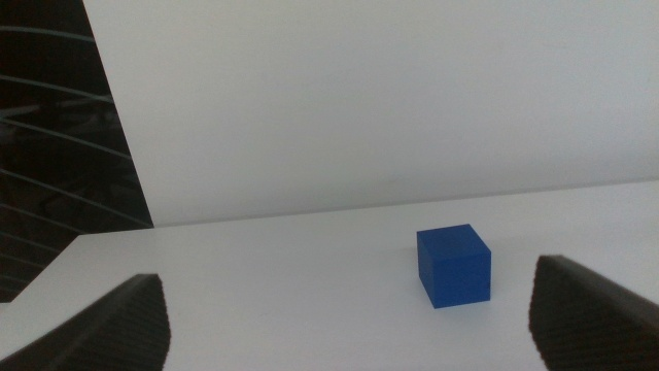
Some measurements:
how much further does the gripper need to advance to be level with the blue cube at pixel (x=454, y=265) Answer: approximately 0.236 m
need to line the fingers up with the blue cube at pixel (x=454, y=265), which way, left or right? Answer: right
